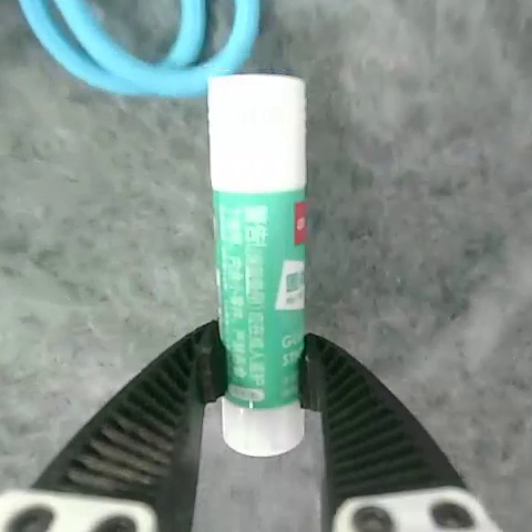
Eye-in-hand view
approx. length of the white-and-green glue stick = 89 mm
true width of the white-and-green glue stick = 20 mm
